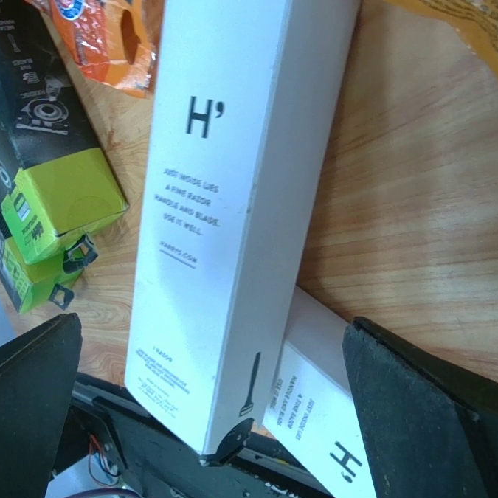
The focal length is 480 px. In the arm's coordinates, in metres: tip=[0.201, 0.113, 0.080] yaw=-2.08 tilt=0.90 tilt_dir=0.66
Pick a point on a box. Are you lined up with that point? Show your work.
Box: pixel (233, 210)
Going straight down, the gripper lands at: (253, 294)
Offset right in the picture ≈ -0.009 m
Offset up in the picture ≈ 0.028 m
Picture right, in the arm's axes = (cos(yaw), sin(yaw)) = (cos(-2.08), sin(-2.08)) = (-0.487, -0.873)
Picture up, in the arm's axes = (-sin(yaw), cos(yaw)) = (0.873, -0.487)
Move = offset right * picture right + offset up * picture up = -0.009 * (-0.487, -0.873) + 0.028 * (0.873, -0.487) = (0.029, -0.006) m
Goal = tip + move = (0.201, 0.113) + (0.029, -0.006) = (0.230, 0.107) m
Length of the move = sqrt(0.029^2 + (-0.006)^2) = 0.030 m
Lined up (within 0.02 m)? 0.030 >= 0.02, so no
